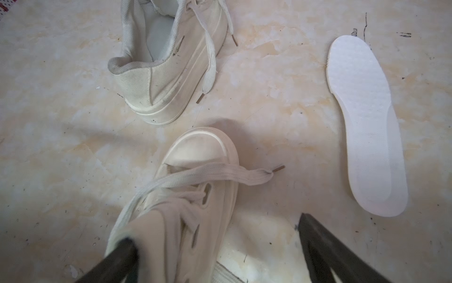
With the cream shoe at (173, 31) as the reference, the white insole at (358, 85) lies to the right in the picture.
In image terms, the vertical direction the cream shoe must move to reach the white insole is down.
